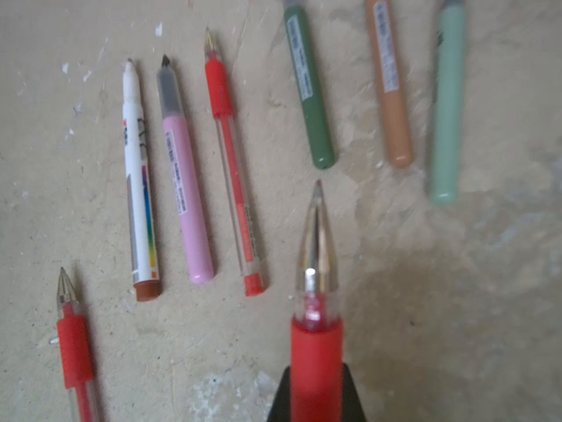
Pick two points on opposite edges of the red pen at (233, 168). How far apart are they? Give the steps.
Actual size ~ 13.7 cm
Endpoints: (208, 30), (256, 295)
Size in pixels = sqrt((256 - 208)**2 + (295 - 30)**2) = 269 px
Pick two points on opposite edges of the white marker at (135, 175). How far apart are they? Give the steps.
Actual size ~ 12.6 cm
Endpoints: (125, 65), (148, 300)
Size in pixels = sqrt((148 - 125)**2 + (300 - 65)**2) = 236 px
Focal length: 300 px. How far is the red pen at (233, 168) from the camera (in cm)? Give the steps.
Depth = focal length * actual size / size in pixels = 300 * 13.7 / 269 = 15.3 cm
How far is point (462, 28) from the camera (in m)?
0.127
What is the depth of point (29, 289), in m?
0.162
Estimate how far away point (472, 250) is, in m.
0.115
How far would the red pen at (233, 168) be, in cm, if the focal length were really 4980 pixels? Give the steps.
Depth = focal length * actual size / size in pixels = 4980 * 13.7 / 269 = 253.6 cm
